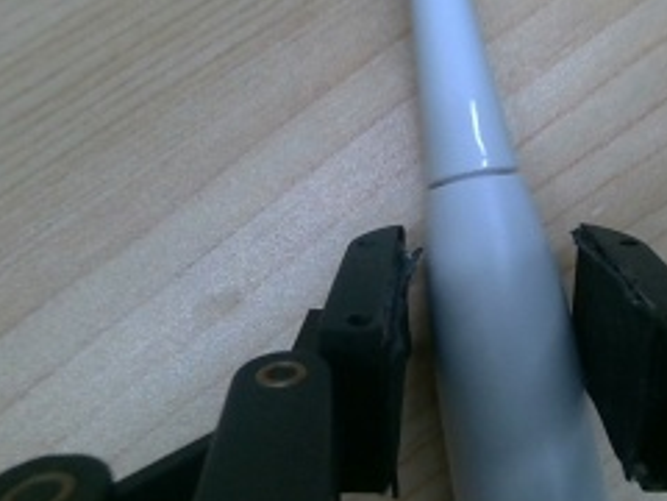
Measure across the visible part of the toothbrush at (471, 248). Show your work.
Physical span: about 1.8 cm
Endpoints: (425, 256), (543, 237)
Apparent span = sqrt((543 - 425)^2 + (256 - 237)^2) = 120 px
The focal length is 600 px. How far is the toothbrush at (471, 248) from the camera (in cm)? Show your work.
Distance = focal length * physical span / apparent span = 600 * 1.8 / 120 = 9.0 cm
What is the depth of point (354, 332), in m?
0.07
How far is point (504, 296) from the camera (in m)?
0.08
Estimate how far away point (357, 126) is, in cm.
11.4
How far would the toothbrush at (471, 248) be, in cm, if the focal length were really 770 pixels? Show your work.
Distance = focal length * physical span / apparent span = 770 * 1.8 / 120 = 11.6 cm
